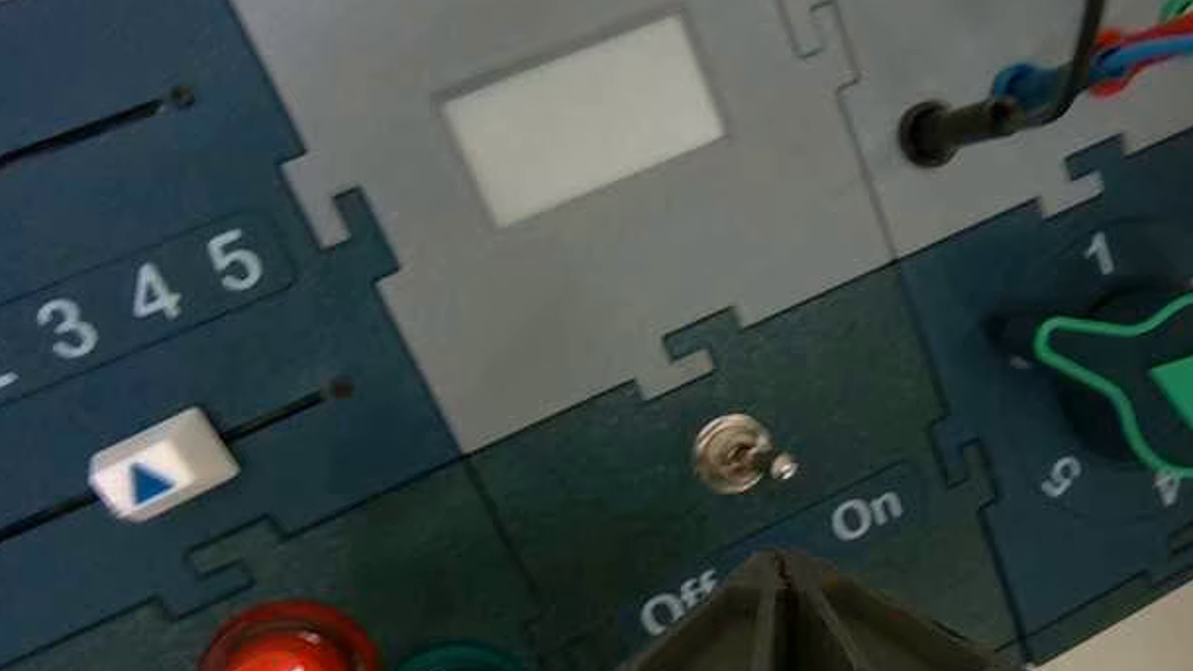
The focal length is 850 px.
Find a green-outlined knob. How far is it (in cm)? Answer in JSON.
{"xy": [1170, 363], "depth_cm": 18.7}
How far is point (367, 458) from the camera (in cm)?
16.6
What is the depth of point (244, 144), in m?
0.151
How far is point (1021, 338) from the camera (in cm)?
18.4
